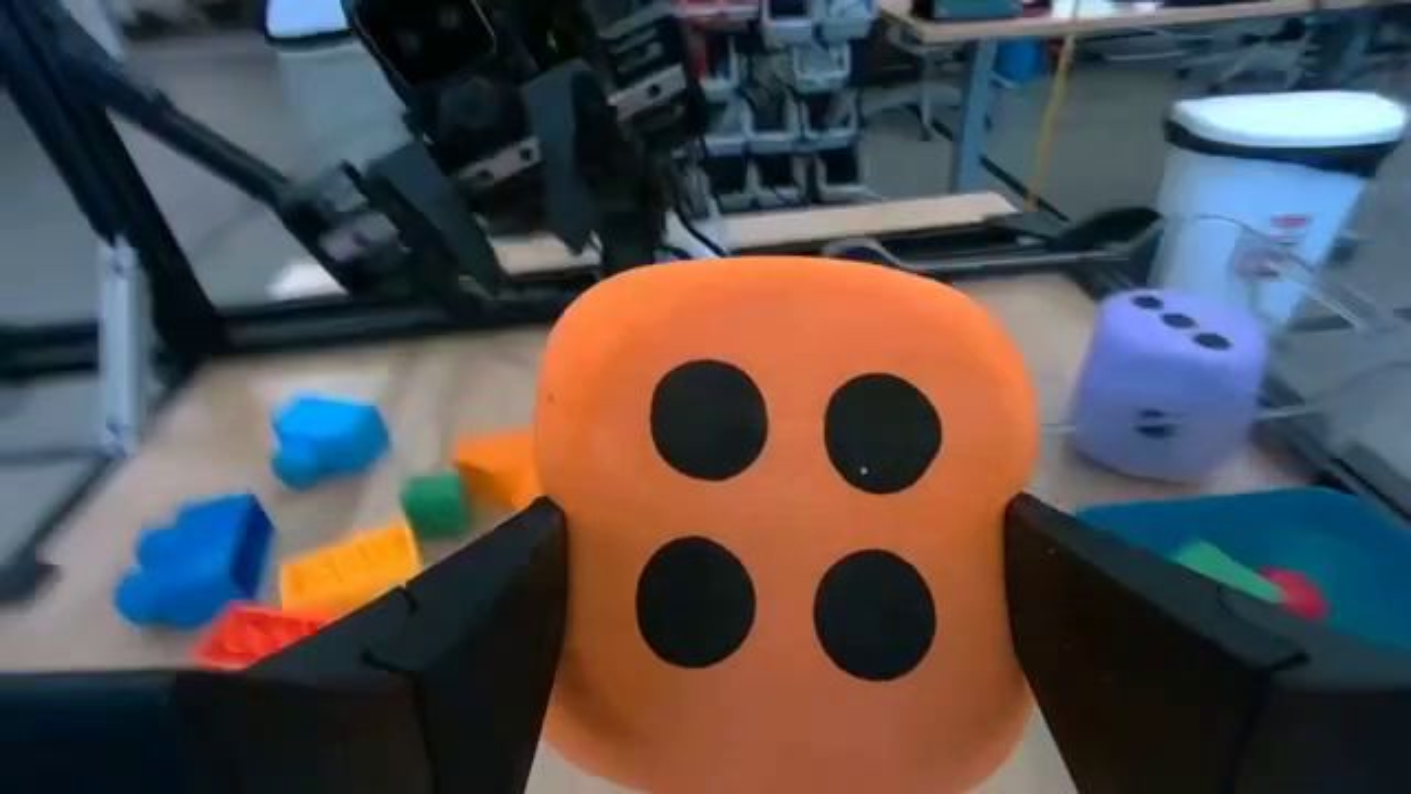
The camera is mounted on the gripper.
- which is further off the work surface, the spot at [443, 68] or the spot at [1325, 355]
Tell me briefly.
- The one that's higher is the spot at [443, 68].
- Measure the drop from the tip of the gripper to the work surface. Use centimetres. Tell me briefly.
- The tool tip's height over the work surface is 20.5 centimetres.
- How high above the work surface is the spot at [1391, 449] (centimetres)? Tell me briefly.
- The spot at [1391, 449] is 0.0 centimetres above the work surface.
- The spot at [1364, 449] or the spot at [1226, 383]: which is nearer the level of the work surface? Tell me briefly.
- Of the spot at [1364, 449] and the spot at [1226, 383], the spot at [1364, 449] is lower.
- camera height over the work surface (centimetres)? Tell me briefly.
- The camera is 28.6 centimetres above the work surface.
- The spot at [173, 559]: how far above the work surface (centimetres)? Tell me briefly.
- Measured up from the work surface, the spot at [173, 559] is at 3.3 centimetres.
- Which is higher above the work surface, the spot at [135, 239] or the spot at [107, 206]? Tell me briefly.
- The one that's higher is the spot at [107, 206].
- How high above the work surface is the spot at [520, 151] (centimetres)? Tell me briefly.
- The spot at [520, 151] is 19.9 centimetres above the work surface.
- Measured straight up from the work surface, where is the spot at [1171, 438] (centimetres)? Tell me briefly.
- Relative to the work surface, the height of the spot at [1171, 438] is 2.4 centimetres.
